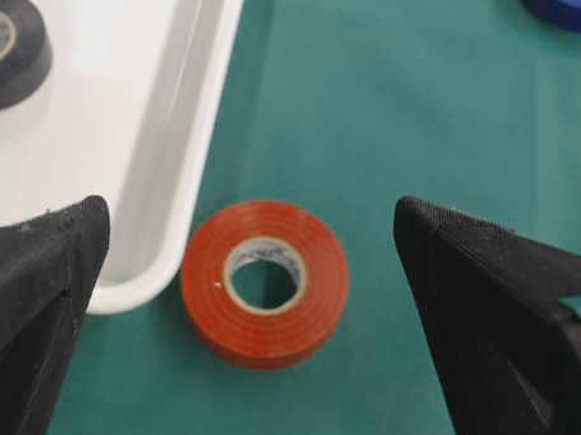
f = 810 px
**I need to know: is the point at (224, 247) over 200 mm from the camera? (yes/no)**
yes

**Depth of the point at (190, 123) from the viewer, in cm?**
approx. 37.2 cm

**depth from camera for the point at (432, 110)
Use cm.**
approx. 42.5 cm

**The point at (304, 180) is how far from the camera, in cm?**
approx. 39.9 cm

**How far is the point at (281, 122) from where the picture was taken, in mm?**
approx. 413 mm

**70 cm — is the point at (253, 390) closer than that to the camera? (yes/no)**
yes

